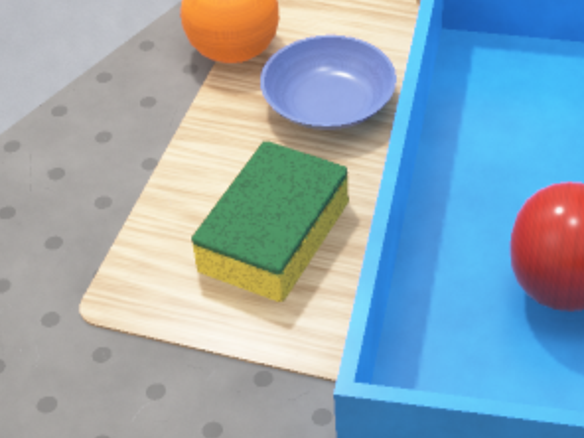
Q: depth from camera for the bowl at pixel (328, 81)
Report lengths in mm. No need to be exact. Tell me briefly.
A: Looks like 941 mm.
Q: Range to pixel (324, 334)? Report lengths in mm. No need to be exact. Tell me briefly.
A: About 791 mm.
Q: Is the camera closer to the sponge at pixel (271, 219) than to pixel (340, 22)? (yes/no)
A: yes
